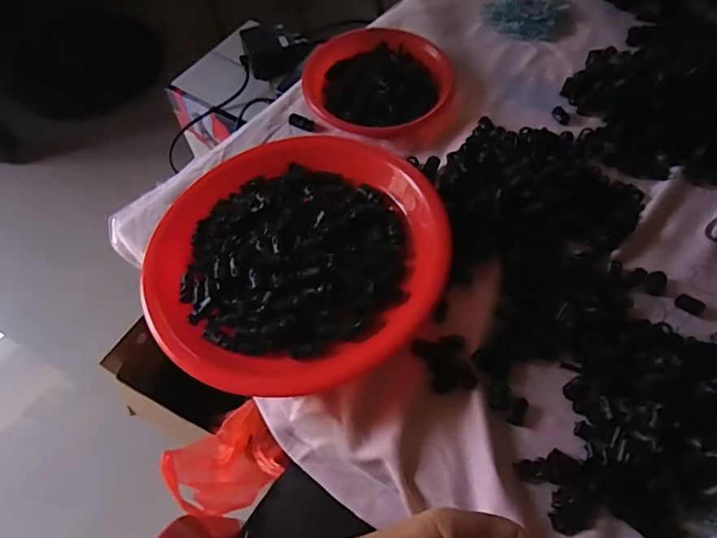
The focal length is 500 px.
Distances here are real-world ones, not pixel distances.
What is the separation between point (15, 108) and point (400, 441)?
1.366m

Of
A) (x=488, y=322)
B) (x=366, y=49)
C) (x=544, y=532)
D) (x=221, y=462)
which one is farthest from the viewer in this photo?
(x=221, y=462)

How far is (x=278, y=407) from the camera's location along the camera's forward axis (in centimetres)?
42.6

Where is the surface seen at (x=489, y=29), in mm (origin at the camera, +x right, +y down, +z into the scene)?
(158, -289, 601)

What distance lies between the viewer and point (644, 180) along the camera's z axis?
489 millimetres

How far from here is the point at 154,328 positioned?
15.60 inches

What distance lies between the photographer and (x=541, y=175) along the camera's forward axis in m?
0.460

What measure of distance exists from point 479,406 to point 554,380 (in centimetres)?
6.7

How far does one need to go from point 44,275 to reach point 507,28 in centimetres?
220.8

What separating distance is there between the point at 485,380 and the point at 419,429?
0.064m

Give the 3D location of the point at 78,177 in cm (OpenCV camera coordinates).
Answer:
(-107.4, -35.1, 191.2)

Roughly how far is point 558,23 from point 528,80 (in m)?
0.102

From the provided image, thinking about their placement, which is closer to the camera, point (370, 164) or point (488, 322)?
point (488, 322)

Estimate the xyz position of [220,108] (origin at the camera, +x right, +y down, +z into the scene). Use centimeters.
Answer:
(-20.7, -24.1, 74.8)

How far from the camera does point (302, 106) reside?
0.539 m

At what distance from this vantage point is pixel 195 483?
2.001ft

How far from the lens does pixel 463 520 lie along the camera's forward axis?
10.52 inches

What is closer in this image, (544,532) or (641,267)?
(544,532)

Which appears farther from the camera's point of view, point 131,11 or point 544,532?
point 131,11

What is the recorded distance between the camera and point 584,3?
623 mm

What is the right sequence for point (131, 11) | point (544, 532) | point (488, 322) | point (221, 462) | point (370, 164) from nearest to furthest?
point (544, 532)
point (488, 322)
point (370, 164)
point (221, 462)
point (131, 11)

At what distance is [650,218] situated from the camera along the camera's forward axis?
46.0cm

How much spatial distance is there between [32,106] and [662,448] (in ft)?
4.995
